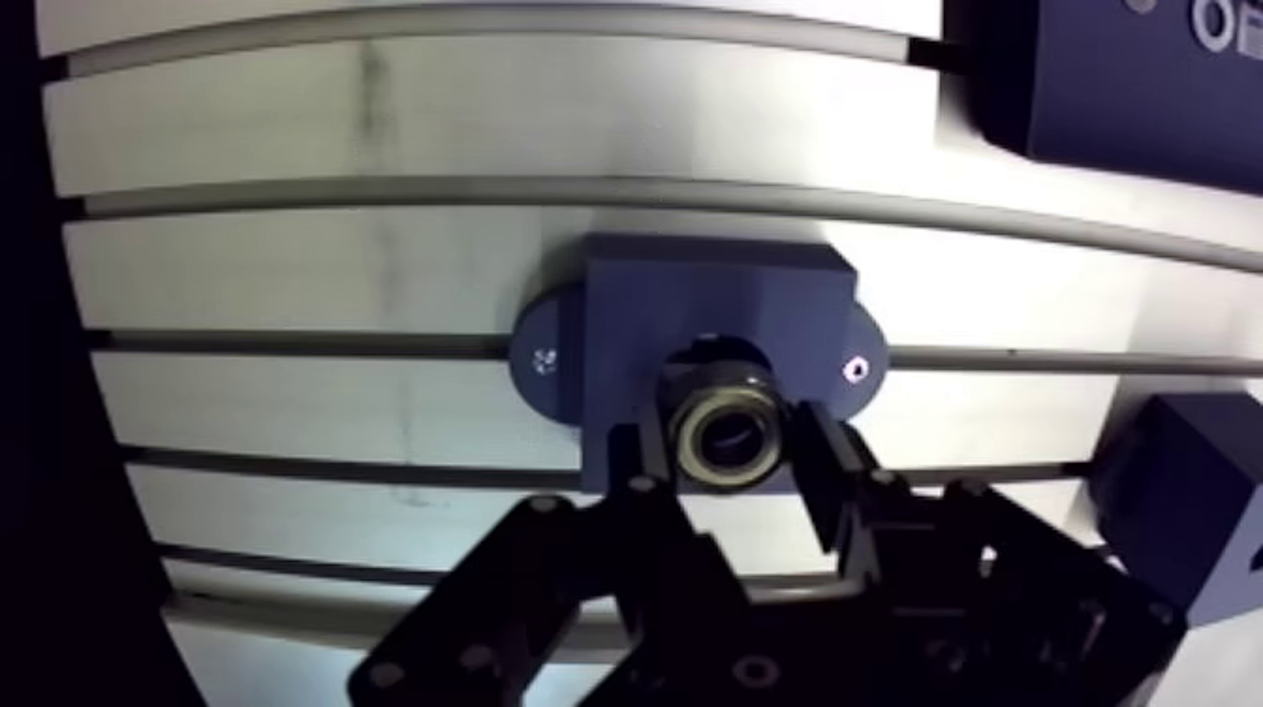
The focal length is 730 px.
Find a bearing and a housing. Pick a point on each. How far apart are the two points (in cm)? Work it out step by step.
Bearing: pixel (728, 433), depth ≈ 17.9 cm
Housing: pixel (707, 301), depth ≈ 19.1 cm
Offset across the image ≈ 3.4 cm
Depth offset = 19.1 - 17.9 = 1.2 cm
Total distance = sqrt(offset across the image^2 + depth offset^2) = sqrt(3.4^2 + 1.2^2) = 3.6 cm
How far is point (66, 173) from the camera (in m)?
0.190
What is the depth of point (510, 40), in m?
0.182
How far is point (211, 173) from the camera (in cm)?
19.4
